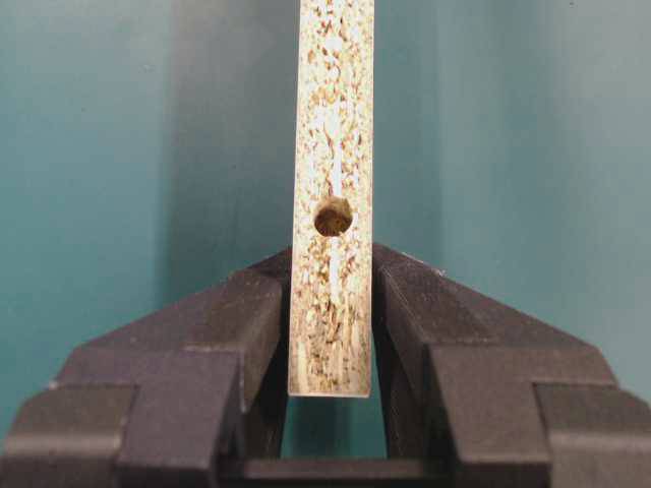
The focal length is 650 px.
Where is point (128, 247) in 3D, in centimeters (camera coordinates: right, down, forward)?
(-4.9, 0.2, 17.2)

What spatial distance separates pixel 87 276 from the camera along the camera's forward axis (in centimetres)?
17.1

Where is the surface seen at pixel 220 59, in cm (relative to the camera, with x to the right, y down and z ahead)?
(-2.6, -5.1, 18.1)

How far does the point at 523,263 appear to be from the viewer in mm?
167

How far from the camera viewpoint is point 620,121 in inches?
6.83

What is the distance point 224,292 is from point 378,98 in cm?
8.5

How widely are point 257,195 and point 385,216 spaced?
0.113ft

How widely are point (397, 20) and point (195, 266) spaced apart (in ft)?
0.29

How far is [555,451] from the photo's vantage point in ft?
0.22

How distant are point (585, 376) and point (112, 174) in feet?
0.45

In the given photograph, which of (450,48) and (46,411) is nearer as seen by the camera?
(46,411)

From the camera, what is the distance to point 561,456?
0.07m

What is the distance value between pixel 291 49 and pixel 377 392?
0.316ft

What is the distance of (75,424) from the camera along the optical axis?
7.2cm

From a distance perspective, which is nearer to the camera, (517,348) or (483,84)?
(517,348)

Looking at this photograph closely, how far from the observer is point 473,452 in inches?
2.67

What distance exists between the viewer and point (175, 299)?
16.9 centimetres

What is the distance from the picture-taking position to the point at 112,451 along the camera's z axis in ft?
0.22

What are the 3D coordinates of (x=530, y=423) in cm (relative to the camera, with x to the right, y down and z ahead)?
(2.4, 2.0, 7.1)

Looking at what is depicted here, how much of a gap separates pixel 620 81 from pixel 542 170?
0.03m

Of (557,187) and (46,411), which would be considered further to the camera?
(557,187)
